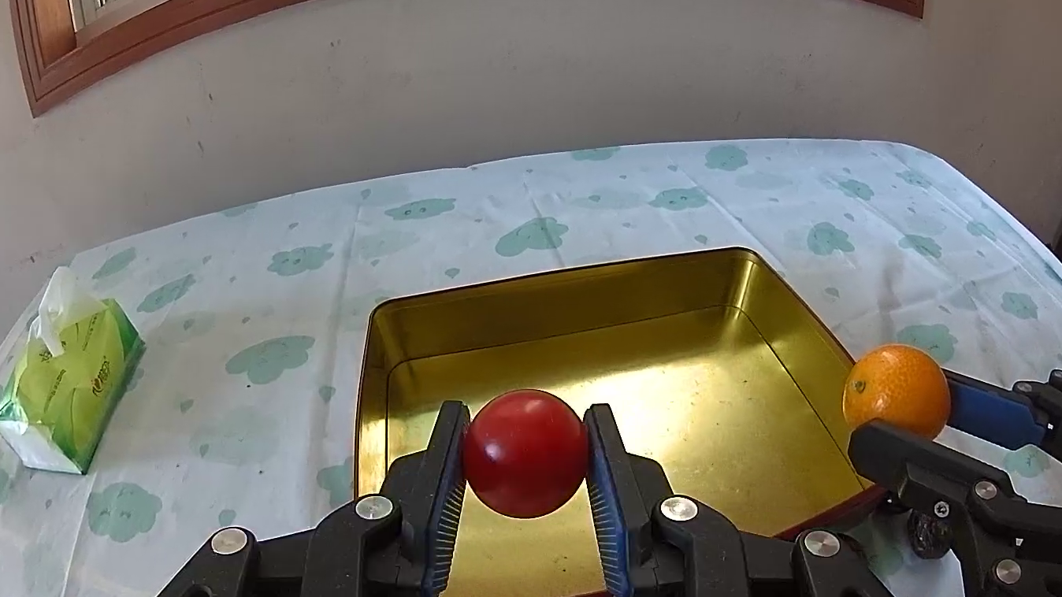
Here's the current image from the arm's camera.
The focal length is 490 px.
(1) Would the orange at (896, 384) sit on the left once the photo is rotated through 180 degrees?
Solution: yes
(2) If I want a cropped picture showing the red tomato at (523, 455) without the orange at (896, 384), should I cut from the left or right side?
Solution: right
